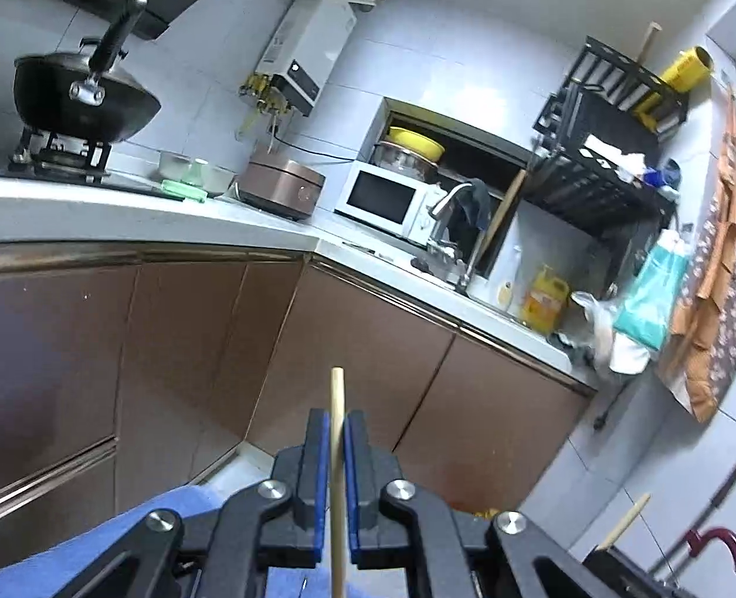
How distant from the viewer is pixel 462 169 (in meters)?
1.559

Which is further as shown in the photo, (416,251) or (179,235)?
(416,251)

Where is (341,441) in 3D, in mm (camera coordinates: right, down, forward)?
(-8, 48, 114)

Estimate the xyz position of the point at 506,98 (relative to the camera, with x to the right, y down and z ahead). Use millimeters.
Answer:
(631, -899, 1341)

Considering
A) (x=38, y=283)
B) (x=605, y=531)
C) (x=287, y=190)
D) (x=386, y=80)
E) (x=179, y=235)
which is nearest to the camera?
(x=38, y=283)

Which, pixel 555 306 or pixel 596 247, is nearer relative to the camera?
pixel 596 247

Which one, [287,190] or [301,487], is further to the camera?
[287,190]

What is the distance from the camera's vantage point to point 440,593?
0.047m

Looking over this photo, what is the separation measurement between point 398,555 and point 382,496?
1.6cm

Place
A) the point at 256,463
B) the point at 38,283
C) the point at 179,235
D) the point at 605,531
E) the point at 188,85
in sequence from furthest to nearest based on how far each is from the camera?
the point at 256,463 > the point at 188,85 > the point at 605,531 > the point at 179,235 > the point at 38,283

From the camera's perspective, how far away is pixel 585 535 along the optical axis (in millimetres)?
686

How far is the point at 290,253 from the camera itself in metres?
0.869

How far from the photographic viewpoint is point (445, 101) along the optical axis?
1.398 m

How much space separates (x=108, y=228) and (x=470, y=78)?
1584 millimetres

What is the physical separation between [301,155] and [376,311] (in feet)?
3.097

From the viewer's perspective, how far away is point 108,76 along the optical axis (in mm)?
344

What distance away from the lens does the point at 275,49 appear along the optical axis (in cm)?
108.5

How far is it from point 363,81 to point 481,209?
84.7cm

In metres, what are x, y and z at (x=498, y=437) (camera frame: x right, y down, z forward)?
(0.378, 0.384, 0.917)

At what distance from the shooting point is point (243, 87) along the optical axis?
113.3 cm

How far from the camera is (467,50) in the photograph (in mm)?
1345

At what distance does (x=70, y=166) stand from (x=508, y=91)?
161.9 cm

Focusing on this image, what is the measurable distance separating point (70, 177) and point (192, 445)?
2.225 feet
